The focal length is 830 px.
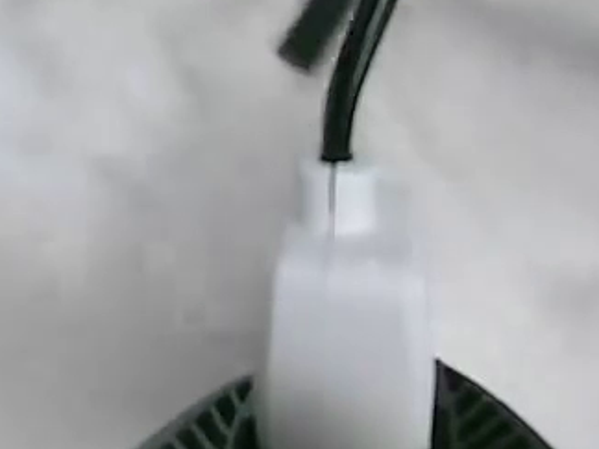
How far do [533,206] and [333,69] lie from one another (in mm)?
38

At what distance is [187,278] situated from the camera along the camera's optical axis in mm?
136

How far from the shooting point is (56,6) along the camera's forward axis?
11.8 cm

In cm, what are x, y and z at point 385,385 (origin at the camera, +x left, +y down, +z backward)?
(-1.1, 2.1, -10.8)

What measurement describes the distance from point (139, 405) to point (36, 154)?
0.156 ft

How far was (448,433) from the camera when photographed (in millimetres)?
112

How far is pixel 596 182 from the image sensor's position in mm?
127

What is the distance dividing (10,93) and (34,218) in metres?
0.020

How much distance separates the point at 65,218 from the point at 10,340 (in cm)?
2.5

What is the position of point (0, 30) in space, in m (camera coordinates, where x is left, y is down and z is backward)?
(0.041, -0.027, -0.120)

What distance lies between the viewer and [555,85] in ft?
0.395

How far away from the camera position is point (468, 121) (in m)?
0.123

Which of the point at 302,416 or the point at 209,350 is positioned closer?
the point at 302,416

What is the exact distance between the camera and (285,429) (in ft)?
0.364

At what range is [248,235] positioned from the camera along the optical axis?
13.2 centimetres

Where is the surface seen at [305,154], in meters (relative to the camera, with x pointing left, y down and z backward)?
(-0.001, -0.011, -0.126)

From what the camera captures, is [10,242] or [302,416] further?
[10,242]

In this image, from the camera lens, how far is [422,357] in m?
0.109

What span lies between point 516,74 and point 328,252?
0.128 feet

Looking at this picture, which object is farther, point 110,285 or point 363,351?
point 110,285

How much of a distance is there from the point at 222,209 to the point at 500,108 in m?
0.045
